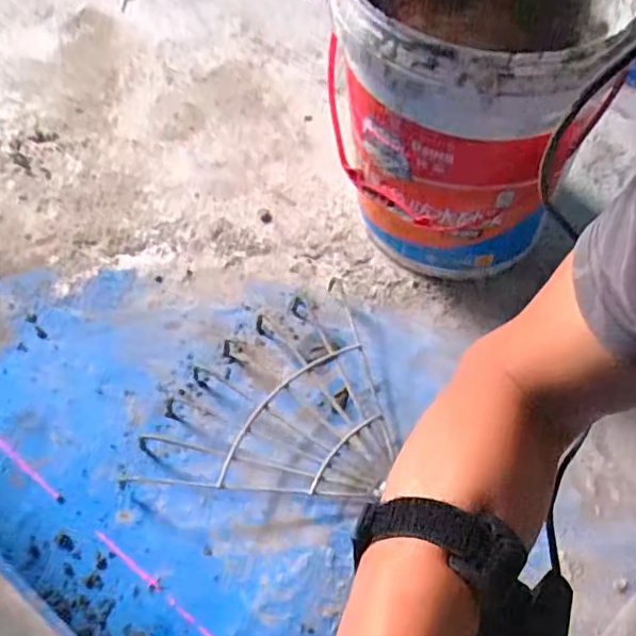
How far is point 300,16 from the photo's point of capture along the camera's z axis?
3.822 ft

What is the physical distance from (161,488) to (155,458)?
0.040m

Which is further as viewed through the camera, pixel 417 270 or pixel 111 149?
pixel 111 149

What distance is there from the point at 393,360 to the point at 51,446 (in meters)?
0.407

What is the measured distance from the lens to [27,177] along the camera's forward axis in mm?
987

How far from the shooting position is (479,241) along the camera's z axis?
2.427ft

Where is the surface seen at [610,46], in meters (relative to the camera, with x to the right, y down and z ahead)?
(0.267, -0.245, 0.531)

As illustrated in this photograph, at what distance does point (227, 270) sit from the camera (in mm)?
865

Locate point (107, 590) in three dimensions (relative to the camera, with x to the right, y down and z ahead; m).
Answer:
(-0.213, 0.284, 0.631)

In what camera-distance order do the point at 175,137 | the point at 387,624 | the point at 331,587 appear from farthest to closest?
1. the point at 175,137
2. the point at 331,587
3. the point at 387,624

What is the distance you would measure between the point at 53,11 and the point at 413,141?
89.0cm

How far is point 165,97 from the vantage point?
1068 mm

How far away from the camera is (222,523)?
2.154 ft

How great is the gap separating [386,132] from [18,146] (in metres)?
0.630

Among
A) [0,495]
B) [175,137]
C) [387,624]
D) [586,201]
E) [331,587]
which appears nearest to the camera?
[387,624]

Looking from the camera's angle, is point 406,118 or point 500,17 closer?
point 406,118

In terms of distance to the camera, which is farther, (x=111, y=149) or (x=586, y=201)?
(x=111, y=149)

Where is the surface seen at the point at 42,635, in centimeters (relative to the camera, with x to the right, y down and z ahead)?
(-18.2, 21.5, 41.6)

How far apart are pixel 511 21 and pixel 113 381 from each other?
0.698 meters

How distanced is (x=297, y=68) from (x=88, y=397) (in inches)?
26.37

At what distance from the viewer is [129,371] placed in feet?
2.536

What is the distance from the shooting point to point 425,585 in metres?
0.224

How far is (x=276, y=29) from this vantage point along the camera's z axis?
1.162m
